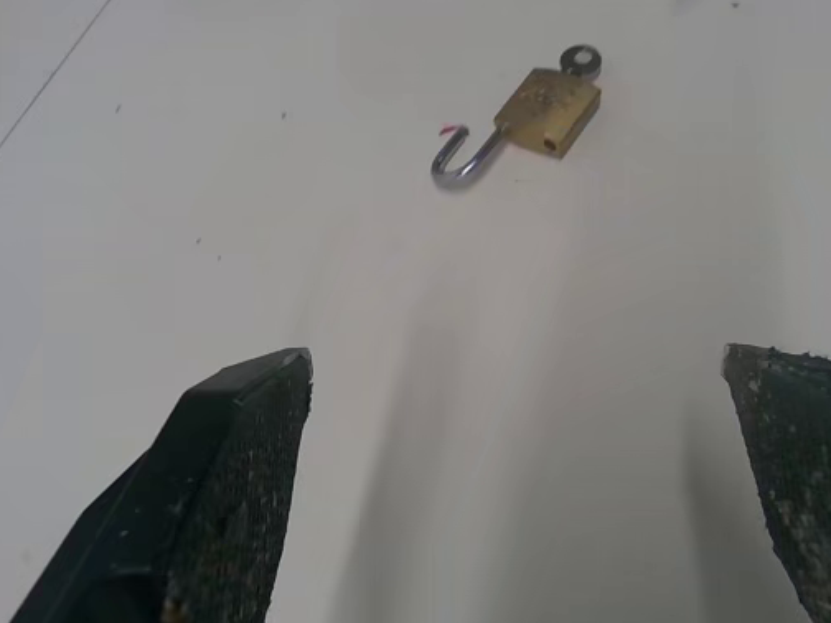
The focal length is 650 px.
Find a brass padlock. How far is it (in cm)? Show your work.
Position in the image: (551, 107)
Opposite edges: (440, 186), (591, 83)
Apparent size = √((591 - 440)² + (186 - 83)²) = 183 px
True size ≈ 5.4 cm
Distance = focal length × true size / apparent size = 650 × 5.4 / 183 = 19.2 cm
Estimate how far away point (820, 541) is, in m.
0.076
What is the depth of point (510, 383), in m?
0.159
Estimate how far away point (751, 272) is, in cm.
15.2
